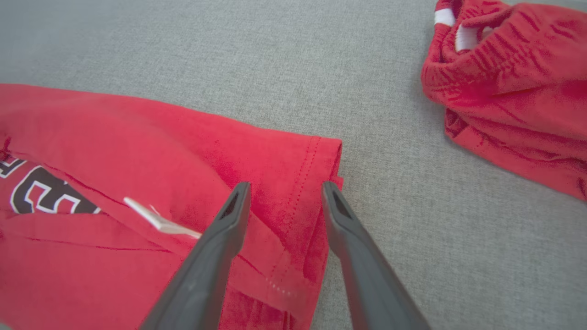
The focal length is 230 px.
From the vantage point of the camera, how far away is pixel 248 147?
140 mm

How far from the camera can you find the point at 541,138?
10.9cm

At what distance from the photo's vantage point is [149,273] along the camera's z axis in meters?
0.120

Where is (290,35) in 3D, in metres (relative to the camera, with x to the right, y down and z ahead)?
(-0.003, -0.111, 0.196)

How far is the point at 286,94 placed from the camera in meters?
0.166

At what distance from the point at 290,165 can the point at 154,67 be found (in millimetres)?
159

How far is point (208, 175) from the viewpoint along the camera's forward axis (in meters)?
0.123

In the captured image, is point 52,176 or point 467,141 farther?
point 52,176

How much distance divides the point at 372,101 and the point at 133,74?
0.200 meters

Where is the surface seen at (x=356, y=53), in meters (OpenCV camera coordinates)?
(0.050, -0.088, 0.179)

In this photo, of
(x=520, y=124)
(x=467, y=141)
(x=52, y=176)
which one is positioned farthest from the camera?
(x=52, y=176)

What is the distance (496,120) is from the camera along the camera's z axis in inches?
4.41

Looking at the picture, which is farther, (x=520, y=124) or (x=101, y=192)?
(x=101, y=192)

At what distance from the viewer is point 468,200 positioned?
0.127m

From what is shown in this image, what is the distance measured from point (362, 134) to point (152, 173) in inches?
5.10

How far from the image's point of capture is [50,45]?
0.772 ft

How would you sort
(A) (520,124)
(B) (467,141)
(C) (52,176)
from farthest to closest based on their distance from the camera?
(C) (52,176), (B) (467,141), (A) (520,124)

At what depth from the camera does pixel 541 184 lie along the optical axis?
0.417ft

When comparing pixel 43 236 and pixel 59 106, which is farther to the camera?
pixel 59 106

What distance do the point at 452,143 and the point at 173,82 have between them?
21.0cm

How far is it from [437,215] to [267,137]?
0.354 ft

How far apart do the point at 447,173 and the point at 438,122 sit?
0.036 m

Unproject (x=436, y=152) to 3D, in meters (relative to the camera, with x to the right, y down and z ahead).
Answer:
(0.088, -0.007, 0.139)
